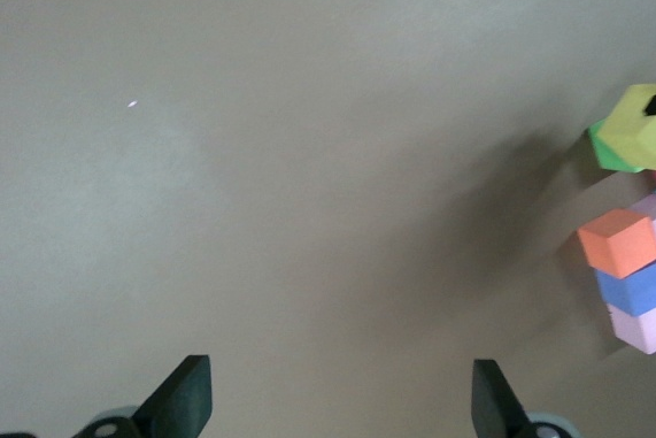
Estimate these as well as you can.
To reach the yellow block, how far do I go left or right, up or down, forward or back? Give it in millimeters. -> Right by 294mm, up by 109mm, forward by 297mm
